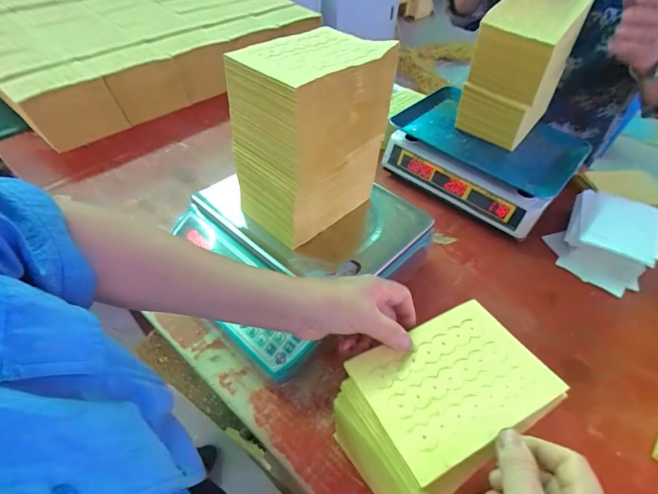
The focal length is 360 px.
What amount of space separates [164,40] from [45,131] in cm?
33.2

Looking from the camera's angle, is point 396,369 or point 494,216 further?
point 494,216

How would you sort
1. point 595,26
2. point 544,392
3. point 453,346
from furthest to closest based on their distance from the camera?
point 595,26, point 453,346, point 544,392

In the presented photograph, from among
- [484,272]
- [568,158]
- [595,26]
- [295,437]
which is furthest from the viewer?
[595,26]

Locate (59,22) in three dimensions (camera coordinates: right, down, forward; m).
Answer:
(-0.622, -0.516, 0.908)

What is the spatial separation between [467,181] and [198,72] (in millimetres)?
653

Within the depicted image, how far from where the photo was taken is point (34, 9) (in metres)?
0.942

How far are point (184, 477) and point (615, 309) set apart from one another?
2.135 ft

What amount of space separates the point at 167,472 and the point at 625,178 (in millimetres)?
994

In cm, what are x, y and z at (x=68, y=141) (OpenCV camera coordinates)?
(-51.3, -20.6, 75.6)

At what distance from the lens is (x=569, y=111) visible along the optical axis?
0.870 m

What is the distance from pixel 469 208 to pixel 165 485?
622 mm

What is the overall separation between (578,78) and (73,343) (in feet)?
3.349

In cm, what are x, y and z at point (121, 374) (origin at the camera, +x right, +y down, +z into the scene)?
(-15.0, 9.4, 26.2)

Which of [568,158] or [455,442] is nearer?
[455,442]

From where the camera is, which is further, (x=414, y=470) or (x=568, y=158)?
(x=568, y=158)

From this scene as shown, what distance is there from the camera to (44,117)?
0.723m

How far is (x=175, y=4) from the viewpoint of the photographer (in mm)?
1056

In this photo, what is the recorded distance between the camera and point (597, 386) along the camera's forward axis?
0.466 meters

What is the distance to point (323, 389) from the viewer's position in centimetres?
45.5

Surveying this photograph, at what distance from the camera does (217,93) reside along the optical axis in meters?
0.918

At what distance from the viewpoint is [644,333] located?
531mm

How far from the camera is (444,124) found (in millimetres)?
741
